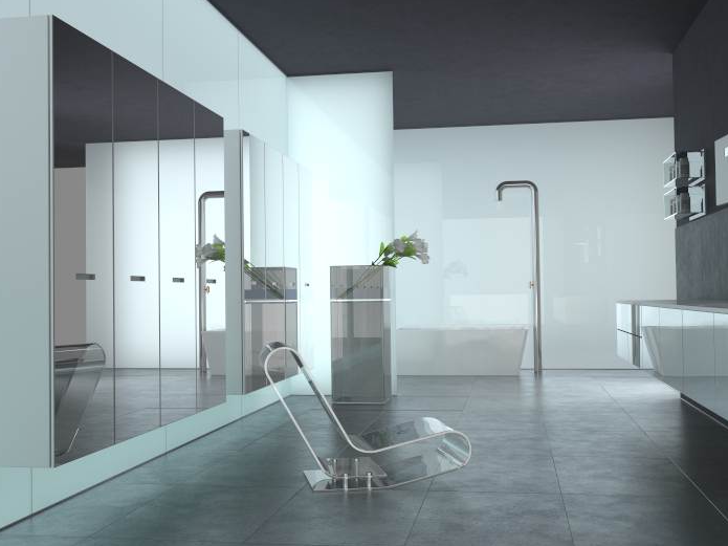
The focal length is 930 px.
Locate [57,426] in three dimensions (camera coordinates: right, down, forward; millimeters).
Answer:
(-1497, 746, 4504)

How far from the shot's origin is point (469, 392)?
36.3ft

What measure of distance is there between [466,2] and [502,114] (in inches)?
214

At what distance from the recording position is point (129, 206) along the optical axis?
5.40 meters

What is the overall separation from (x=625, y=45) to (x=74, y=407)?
742cm

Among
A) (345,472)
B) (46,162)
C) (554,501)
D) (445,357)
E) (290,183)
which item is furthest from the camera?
(445,357)

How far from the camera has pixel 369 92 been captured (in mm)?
10852

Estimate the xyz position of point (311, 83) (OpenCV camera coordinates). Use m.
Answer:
(-0.62, -2.24, 10.96)

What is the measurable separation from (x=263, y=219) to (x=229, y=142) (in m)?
0.88

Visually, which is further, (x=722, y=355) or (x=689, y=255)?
(x=689, y=255)

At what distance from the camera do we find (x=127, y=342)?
5.34 meters

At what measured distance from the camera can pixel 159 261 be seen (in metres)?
5.86

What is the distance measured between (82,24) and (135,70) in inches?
21.2

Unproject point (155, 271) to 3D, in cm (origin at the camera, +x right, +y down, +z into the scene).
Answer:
(-131, -1, 579)

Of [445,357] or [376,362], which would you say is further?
[445,357]

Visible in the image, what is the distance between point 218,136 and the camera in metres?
7.09

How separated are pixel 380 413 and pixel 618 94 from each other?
5897mm

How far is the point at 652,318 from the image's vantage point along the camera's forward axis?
7.11m

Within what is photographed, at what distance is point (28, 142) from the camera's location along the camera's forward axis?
14.9 ft

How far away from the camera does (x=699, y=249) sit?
8.96m

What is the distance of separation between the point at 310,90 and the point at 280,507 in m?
6.76

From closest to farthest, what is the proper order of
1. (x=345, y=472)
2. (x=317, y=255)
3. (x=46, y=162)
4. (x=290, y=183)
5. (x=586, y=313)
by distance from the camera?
(x=46, y=162)
(x=345, y=472)
(x=290, y=183)
(x=317, y=255)
(x=586, y=313)

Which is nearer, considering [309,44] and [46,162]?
[46,162]
